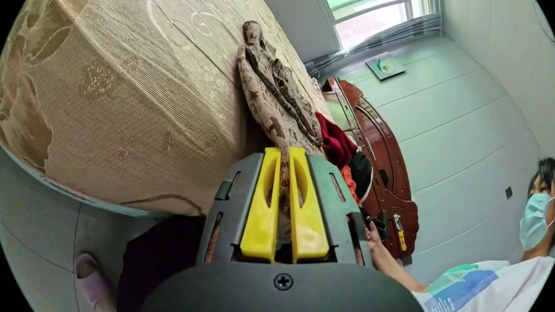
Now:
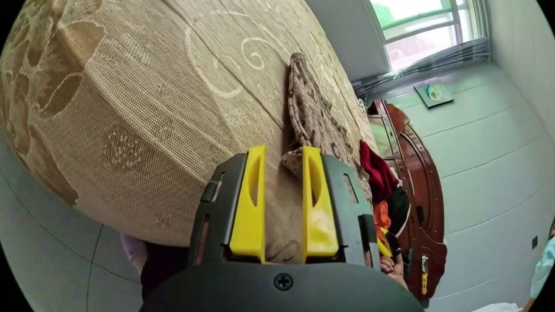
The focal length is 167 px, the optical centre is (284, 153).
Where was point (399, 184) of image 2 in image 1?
[358, 149]
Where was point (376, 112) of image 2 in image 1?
[330, 89]
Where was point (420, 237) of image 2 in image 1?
[388, 198]
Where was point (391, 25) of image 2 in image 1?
[340, 6]
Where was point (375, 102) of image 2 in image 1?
[329, 79]
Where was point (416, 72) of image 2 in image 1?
[367, 49]
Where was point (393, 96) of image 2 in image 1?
[346, 73]
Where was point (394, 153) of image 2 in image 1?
[351, 125]
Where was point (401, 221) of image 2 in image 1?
[365, 182]
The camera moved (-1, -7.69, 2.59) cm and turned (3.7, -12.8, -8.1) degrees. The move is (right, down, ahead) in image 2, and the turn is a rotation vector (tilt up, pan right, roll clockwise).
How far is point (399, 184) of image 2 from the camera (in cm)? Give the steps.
In image 1: (358, 149)
Lens distortion: too large to triangulate
Depth: about 107.5 cm
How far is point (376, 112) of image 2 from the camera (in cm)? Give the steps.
In image 1: (330, 89)
Lens distortion: too large to triangulate
Depth: about 215.1 cm
